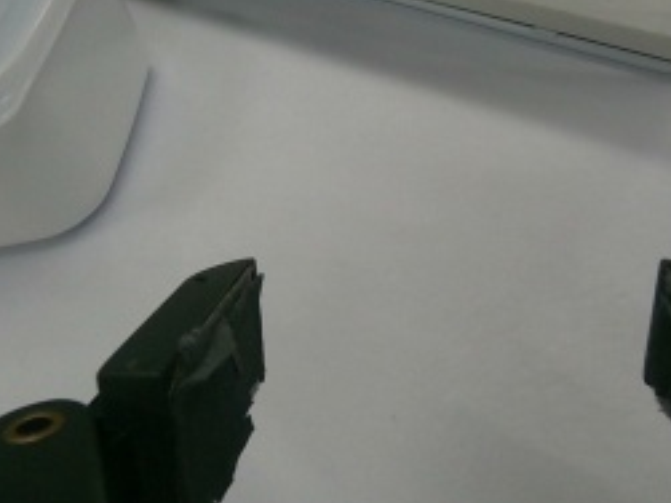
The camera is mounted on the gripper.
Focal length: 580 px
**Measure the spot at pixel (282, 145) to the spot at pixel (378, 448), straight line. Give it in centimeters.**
12.5

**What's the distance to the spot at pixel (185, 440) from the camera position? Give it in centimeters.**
7.0

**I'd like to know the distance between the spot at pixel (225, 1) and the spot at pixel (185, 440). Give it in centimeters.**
27.5

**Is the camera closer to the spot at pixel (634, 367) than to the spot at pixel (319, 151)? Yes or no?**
yes

